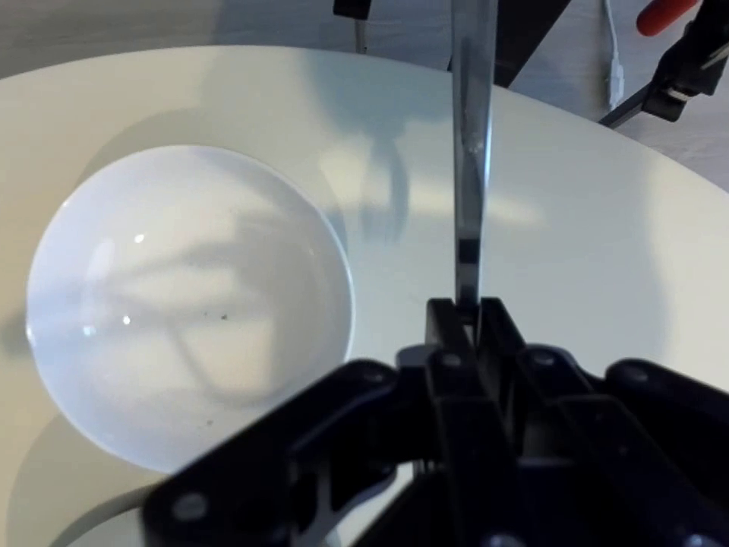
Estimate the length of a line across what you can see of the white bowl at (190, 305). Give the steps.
Real size ≈ 17.4 cm
Edges: (43, 382), (312, 207)
Size in pixels = sqrt((312 - 43)^2 + (382 - 207)^2) = 321 px
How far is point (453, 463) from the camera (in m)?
0.09
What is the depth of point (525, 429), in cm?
12.4
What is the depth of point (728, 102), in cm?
107.8
